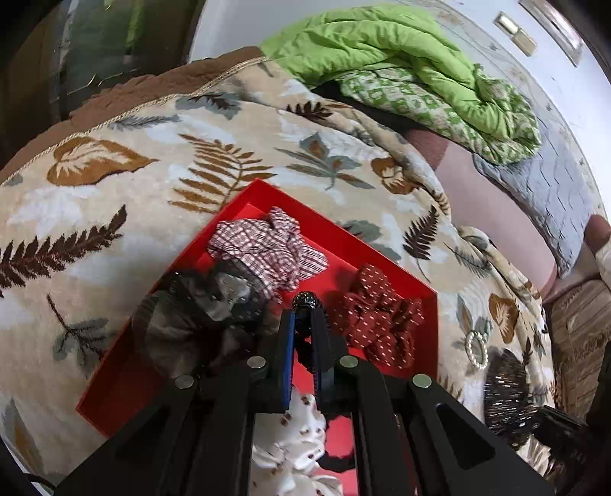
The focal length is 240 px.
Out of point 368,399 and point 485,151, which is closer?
point 368,399

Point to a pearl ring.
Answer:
[476,350]

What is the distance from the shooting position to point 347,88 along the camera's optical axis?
17.23 inches

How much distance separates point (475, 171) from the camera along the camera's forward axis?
44.2cm

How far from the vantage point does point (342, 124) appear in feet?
1.33

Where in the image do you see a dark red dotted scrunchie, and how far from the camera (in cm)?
[377, 316], 18.3 cm

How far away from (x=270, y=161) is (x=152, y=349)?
0.915 ft

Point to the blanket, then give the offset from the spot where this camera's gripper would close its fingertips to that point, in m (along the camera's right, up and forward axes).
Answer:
(114,213), offset (-0.178, 0.073, 0.034)

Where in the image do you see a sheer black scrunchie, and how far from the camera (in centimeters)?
(199, 316), 11.2 centimeters

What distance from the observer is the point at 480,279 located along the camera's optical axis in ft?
1.27

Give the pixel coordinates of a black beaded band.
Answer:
(304, 300)

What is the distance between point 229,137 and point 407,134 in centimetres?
41.3

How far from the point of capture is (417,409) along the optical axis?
2.12 inches

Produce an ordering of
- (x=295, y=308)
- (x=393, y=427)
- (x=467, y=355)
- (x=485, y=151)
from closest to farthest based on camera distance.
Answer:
(x=393, y=427), (x=295, y=308), (x=467, y=355), (x=485, y=151)

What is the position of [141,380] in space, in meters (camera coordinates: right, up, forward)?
(-0.105, -0.081, 0.108)

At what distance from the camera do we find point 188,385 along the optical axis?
0.213 ft

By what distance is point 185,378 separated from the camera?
6.8cm

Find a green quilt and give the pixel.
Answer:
(401,57)

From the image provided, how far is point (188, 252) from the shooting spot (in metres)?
0.15

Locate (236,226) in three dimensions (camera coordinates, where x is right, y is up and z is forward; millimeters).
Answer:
(-51, 21, 172)

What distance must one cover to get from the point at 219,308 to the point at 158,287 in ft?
0.13

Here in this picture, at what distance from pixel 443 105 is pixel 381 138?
0.19 m

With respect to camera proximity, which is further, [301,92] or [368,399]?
[301,92]
